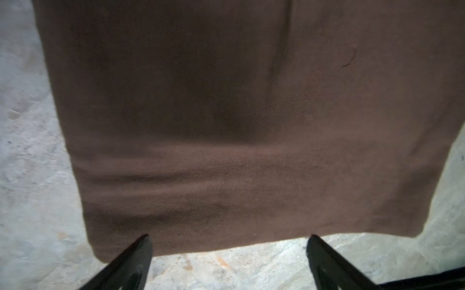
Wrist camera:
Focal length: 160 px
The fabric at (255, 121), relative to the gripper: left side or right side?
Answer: For the fabric at (255, 121), it's right.
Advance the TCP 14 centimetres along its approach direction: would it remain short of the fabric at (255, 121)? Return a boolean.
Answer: False
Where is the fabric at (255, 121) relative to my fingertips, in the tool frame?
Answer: It's 2.3 centimetres to the right, 4.8 centimetres up and 6.3 centimetres forward in the gripper's frame.
